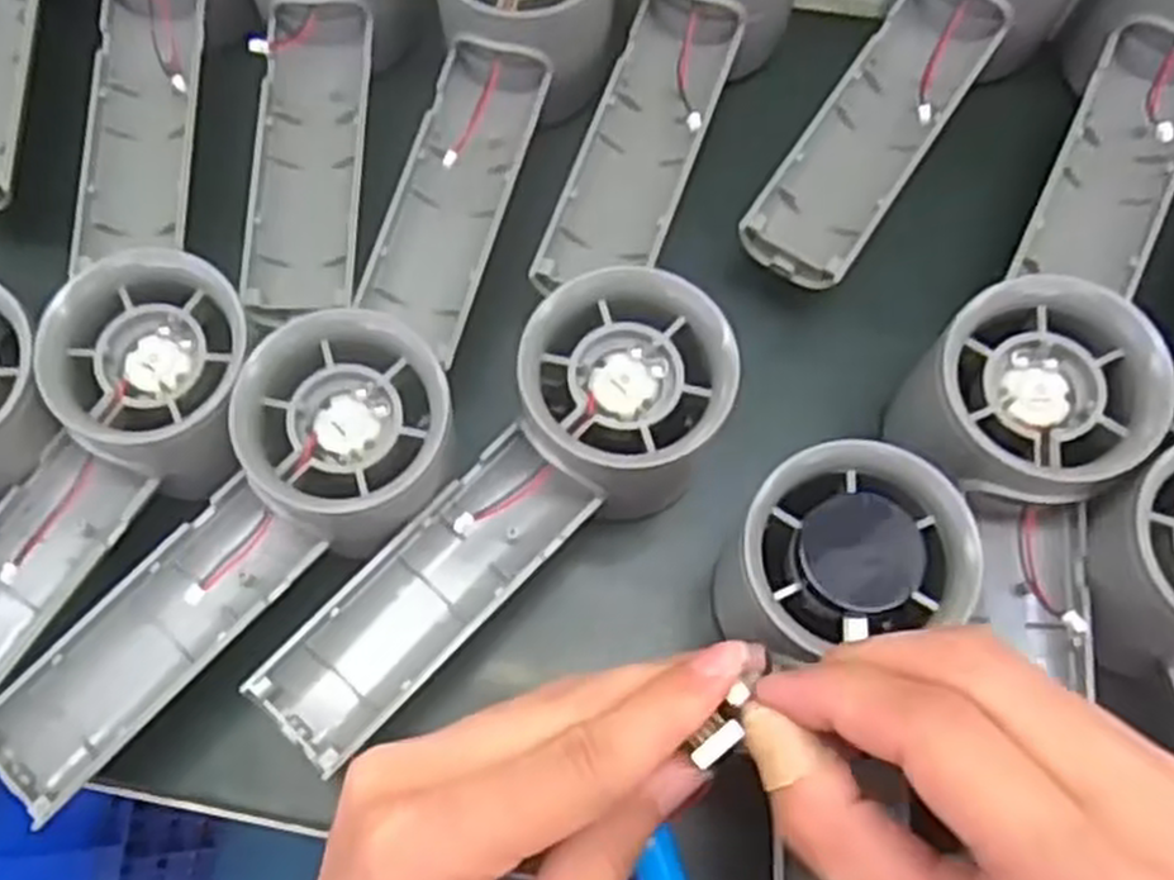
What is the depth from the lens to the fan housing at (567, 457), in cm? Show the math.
Opposite edges: (695, 289), (320, 775)
Real span across the view ~ 16.5 cm
Apparent span = sqrt((695 - 320)**2 + (775 - 289)**2) = 614 px
Focal length ~ 1010 px
Distance = focal length * real span / apparent span = 1010 * 16.5 / 614 = 27.1 cm
